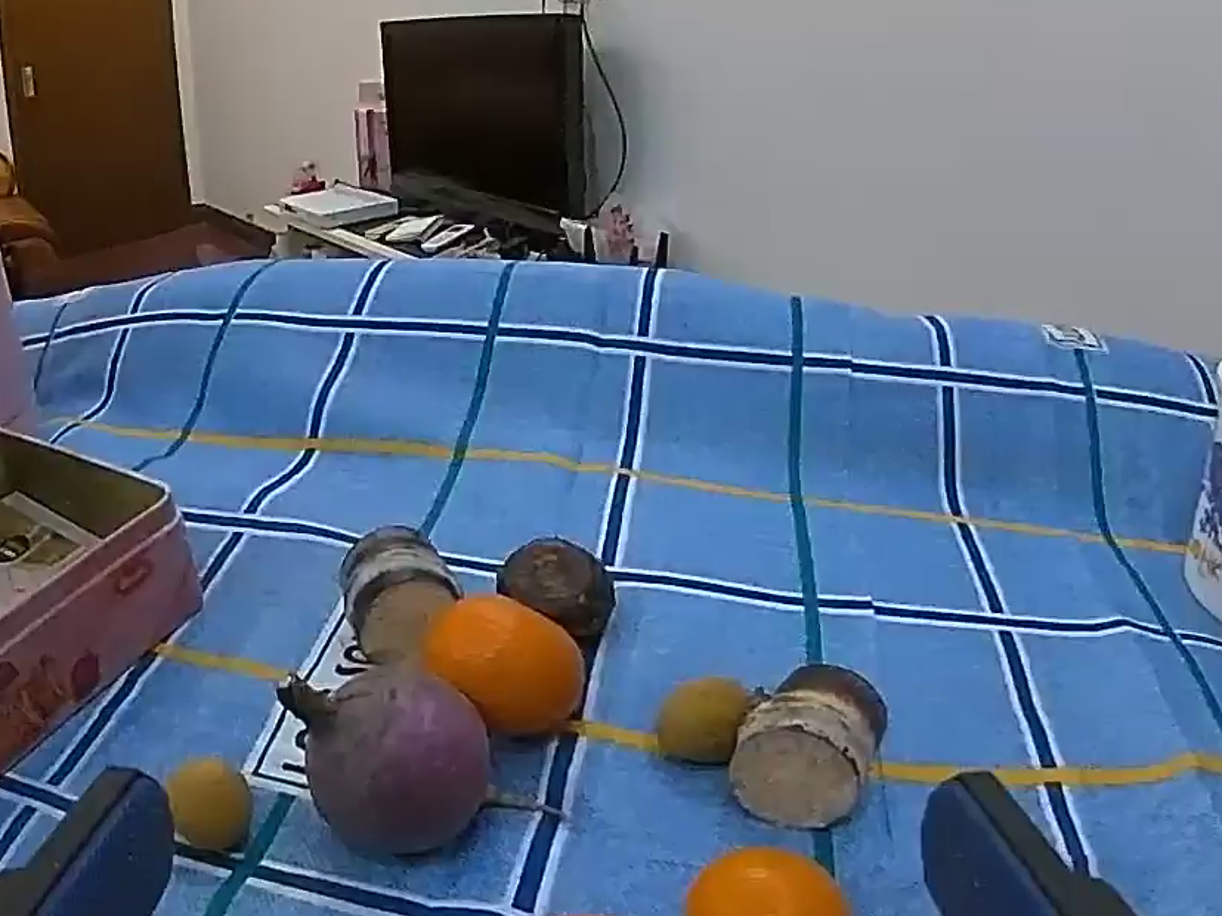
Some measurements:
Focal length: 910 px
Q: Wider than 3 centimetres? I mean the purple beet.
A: yes
